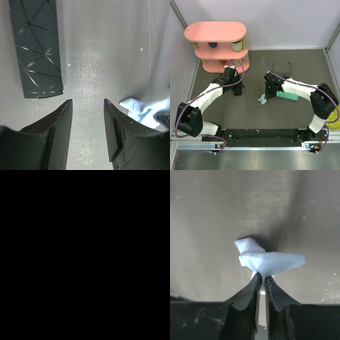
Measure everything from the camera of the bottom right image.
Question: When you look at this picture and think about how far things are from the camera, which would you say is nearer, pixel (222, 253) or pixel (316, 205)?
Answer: pixel (316, 205)

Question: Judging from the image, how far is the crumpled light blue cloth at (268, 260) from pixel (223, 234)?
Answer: around 3.7 in

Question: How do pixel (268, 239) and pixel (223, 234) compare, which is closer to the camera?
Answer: pixel (268, 239)

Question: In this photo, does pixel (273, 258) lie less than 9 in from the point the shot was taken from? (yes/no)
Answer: yes

